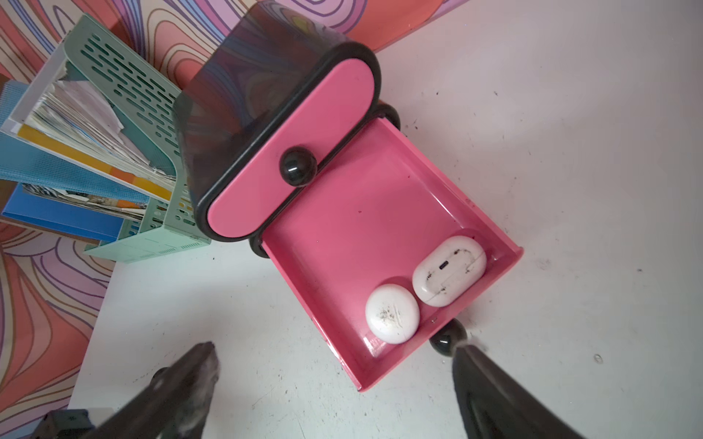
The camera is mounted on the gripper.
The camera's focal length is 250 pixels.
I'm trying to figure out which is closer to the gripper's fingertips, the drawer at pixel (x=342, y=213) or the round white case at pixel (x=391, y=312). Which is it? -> The round white case
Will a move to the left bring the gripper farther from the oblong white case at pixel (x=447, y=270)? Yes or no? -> Yes
